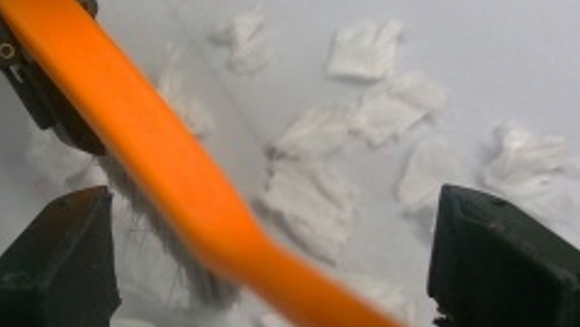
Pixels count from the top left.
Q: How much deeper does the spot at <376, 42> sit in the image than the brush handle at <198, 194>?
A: Estimated 177 mm.
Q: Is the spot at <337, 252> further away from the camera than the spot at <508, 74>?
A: no
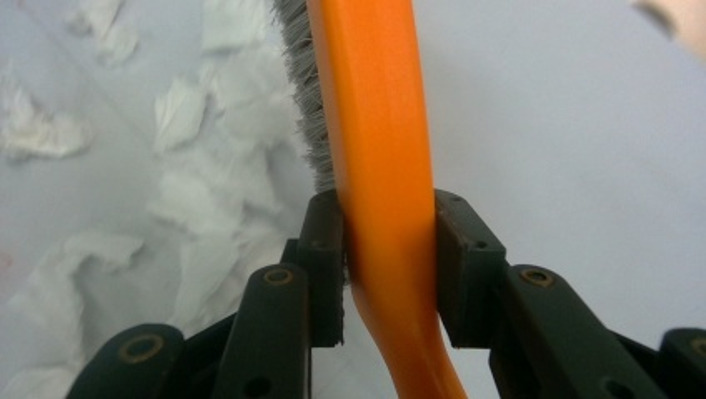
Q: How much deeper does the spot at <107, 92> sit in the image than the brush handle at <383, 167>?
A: Estimated 118 mm.
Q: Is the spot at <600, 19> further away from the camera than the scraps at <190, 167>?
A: yes
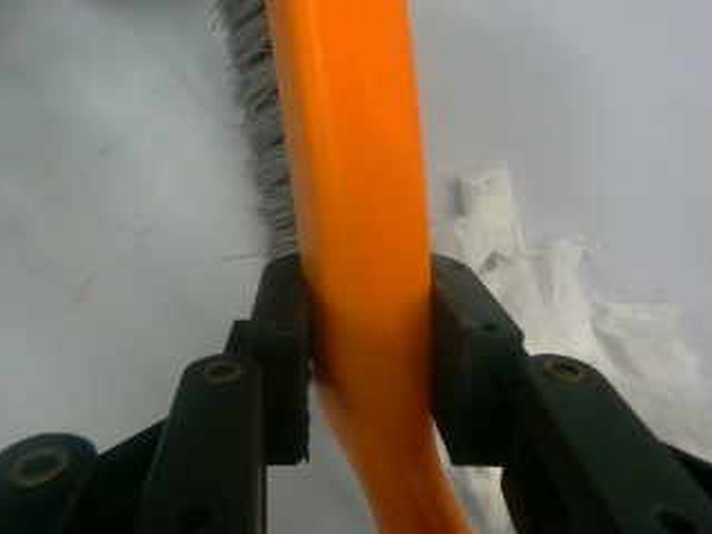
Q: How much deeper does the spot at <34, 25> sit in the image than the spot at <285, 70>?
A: Estimated 112 mm.
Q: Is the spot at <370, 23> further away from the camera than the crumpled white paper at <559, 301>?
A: no
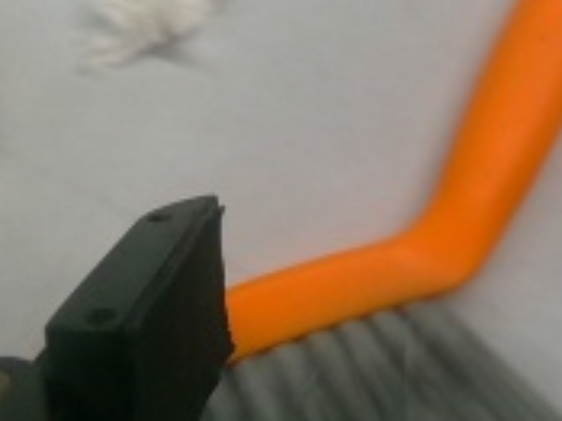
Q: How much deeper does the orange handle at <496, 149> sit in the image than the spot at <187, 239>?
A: Estimated 69 mm.
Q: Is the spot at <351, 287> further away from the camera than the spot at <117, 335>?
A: yes
